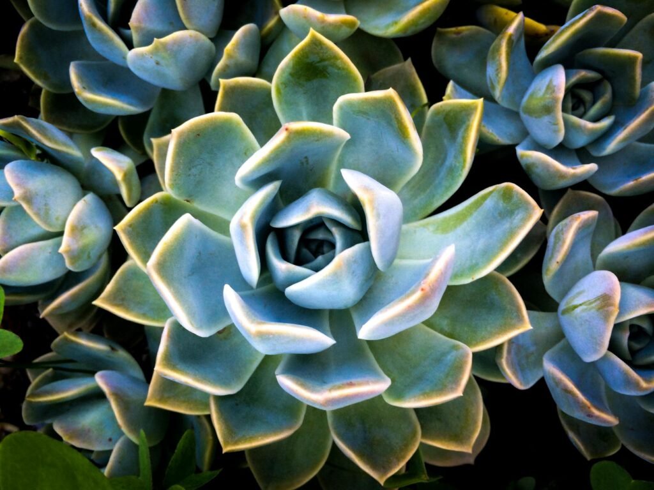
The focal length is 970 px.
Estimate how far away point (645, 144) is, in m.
0.290
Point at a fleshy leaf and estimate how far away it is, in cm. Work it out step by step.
Position in the image: (467, 226)
Opposite edges: (399, 257), (539, 209)
Span in the image = √((539 - 399)² + (257 - 209)²) = 148 px
Real span ≈ 4.1 cm
Depth = focal length · real span / span in the image = 970 · 4.1 / 148 = 26.9 cm
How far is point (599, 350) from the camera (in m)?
0.265
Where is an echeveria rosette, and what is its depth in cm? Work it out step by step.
Position in the image: (101, 404)
Opposite edges: (36, 361), (207, 466)
Span in the image = √((207 - 36)² + (466 - 361)²) = 201 px
Real span ≈ 6.1 cm
Depth = focal length · real span / span in the image = 970 · 6.1 / 201 = 29.4 cm
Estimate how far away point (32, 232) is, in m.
0.291
